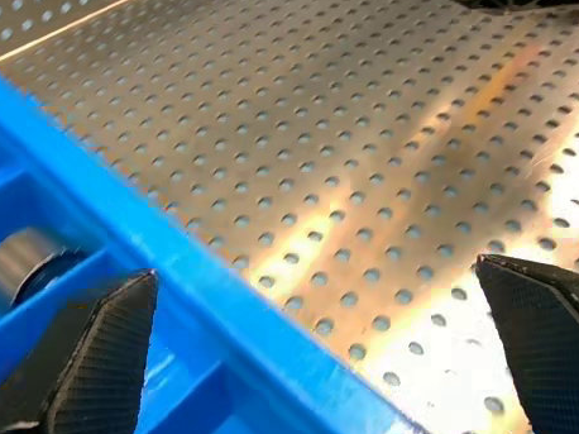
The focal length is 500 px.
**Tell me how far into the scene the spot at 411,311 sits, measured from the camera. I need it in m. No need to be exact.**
0.20 metres

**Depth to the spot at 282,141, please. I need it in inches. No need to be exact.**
11 inches

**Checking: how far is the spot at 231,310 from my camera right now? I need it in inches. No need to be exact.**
5 inches

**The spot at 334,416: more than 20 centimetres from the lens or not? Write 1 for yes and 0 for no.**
0

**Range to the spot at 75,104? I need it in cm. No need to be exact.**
30 centimetres

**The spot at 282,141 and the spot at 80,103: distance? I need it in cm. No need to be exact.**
13 centimetres

